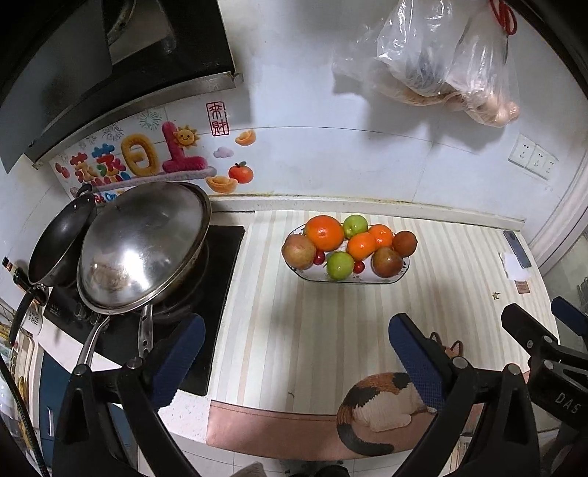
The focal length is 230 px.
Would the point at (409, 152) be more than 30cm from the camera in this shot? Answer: Yes
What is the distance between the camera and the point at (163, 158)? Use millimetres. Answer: Roughly 466mm.
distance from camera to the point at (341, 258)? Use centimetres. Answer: That's 42.2cm.
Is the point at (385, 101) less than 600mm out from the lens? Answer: Yes
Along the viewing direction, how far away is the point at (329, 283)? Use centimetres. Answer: Depth: 45.2cm.
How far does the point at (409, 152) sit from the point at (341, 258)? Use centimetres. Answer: About 28.9cm apart.
